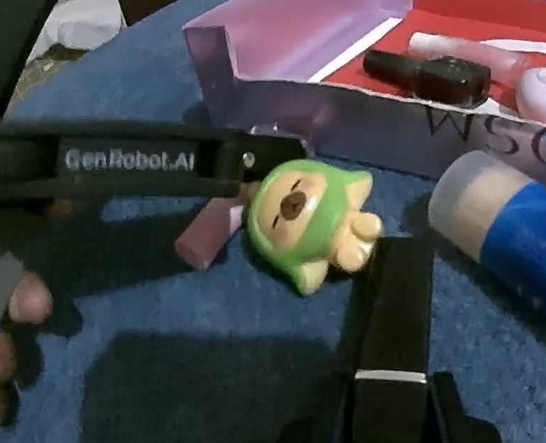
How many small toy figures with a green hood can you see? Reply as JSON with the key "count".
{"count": 1}
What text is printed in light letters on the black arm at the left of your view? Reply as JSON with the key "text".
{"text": "GenRobot.AI"}
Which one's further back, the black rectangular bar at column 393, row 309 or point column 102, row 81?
Point column 102, row 81.
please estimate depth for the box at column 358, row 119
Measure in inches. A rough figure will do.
7 in.
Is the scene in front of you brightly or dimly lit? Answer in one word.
Dimly
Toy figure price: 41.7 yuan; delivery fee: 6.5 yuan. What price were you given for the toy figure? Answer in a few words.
41.7 yuan
